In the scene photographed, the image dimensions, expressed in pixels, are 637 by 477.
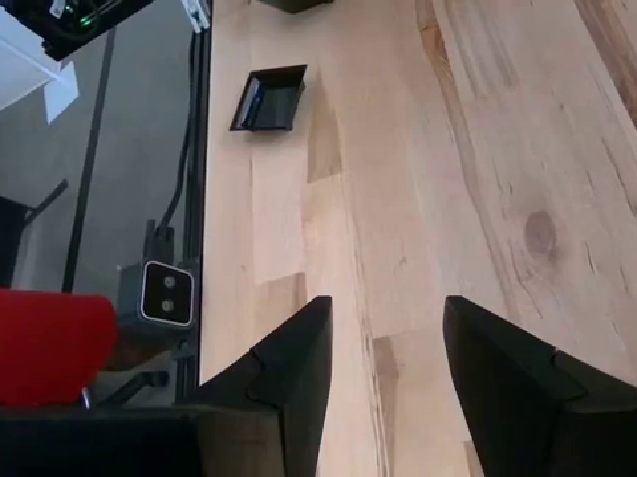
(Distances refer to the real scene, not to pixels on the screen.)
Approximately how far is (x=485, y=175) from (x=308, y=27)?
23.6 centimetres

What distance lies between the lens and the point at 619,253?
212 millimetres

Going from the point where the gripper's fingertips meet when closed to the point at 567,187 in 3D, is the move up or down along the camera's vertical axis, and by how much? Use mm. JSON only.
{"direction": "up", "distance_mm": 48}

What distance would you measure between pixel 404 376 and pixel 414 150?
15.2cm

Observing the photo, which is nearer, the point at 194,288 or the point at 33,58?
the point at 194,288

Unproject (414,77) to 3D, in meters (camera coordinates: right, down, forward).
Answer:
(0.073, -0.121, 0.317)

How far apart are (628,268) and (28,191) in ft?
8.93

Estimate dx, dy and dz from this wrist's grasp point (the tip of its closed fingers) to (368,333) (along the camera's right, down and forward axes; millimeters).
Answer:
(12, 41, 160)

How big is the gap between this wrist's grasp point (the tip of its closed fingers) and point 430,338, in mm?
152

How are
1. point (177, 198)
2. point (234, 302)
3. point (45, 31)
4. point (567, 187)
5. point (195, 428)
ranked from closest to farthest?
point (195, 428) → point (567, 187) → point (234, 302) → point (177, 198) → point (45, 31)

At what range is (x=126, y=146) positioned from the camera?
202.8 centimetres

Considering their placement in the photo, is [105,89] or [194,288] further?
[105,89]

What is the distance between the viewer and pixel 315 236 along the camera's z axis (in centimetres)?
31.3

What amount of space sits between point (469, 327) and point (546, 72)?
252 millimetres

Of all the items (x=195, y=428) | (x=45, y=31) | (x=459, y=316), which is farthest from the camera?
(x=45, y=31)

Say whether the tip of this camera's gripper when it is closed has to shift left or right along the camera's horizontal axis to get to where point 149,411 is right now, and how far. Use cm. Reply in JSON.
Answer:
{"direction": "left", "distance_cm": 3.3}

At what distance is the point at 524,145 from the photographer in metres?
0.26

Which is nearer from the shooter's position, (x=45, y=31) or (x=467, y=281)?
(x=467, y=281)

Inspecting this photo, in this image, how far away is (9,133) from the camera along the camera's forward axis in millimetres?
2729

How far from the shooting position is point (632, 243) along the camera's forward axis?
0.691 ft

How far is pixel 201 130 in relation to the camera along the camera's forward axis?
1.384ft

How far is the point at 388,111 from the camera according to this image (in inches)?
12.55

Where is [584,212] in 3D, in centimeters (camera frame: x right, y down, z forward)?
(14.9, -1.4, 22.7)

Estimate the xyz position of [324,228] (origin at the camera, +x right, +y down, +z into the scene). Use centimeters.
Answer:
(0.5, -0.7, 31.1)

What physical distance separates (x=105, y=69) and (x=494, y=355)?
277.7 cm

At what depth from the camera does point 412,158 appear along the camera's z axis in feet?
0.97

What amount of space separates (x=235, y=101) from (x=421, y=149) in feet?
0.66
